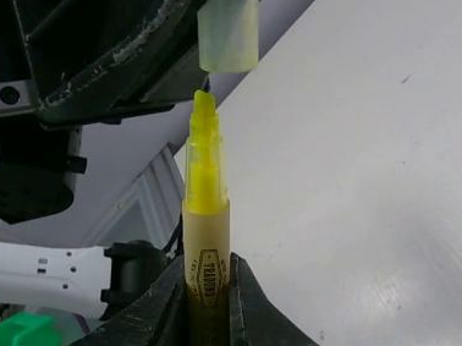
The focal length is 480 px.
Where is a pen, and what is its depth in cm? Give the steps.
Position in the image: (207, 203)
Endpoints: (185, 267), (228, 267)
Apparent size = 228 − 185 = 43 px
True size ≈ 1.0 cm
Depth = focal length × true size / apparent size = 480 × 1.0 / 43 = 11.2 cm
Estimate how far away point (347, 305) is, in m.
0.471
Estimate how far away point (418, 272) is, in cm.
43.3
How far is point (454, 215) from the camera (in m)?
0.428
